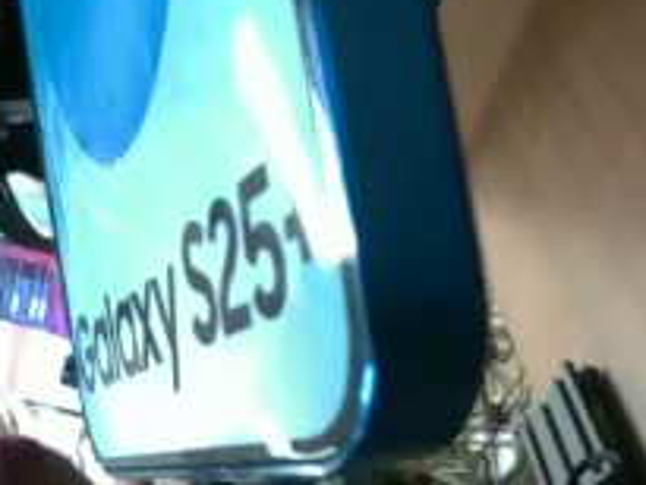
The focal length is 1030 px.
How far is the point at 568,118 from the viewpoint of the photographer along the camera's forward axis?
746mm

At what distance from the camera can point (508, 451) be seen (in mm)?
666

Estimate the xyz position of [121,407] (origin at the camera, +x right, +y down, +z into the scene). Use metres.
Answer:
(-0.018, 0.015, 0.090)

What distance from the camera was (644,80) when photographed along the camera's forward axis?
65.6cm

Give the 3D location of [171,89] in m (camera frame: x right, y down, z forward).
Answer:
(-0.010, -0.010, 0.069)

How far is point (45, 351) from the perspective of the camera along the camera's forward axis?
8.316 ft

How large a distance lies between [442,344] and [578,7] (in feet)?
2.52

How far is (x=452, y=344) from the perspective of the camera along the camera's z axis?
1.98 inches

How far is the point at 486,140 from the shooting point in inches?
34.82

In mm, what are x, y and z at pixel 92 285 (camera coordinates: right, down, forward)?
(-22, 4, 95)

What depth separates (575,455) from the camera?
1.868ft

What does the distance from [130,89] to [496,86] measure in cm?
84.5

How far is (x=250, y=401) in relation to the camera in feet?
0.20

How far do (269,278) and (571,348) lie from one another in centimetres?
61.9

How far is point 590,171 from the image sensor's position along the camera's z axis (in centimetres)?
69.3

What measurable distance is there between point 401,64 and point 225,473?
3.3 centimetres
